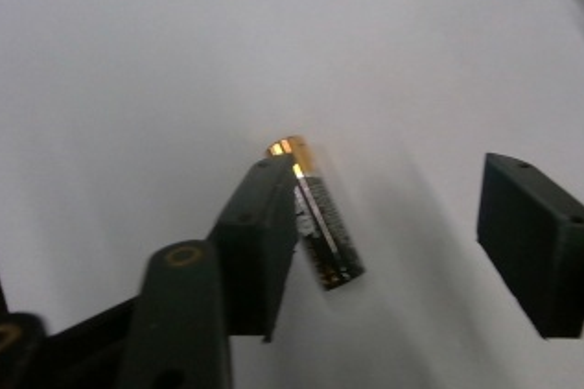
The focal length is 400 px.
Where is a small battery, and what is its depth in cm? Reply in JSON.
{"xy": [323, 233], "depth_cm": 12.4}
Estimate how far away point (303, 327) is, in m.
0.128
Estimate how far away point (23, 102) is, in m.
0.149
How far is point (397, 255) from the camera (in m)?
0.132
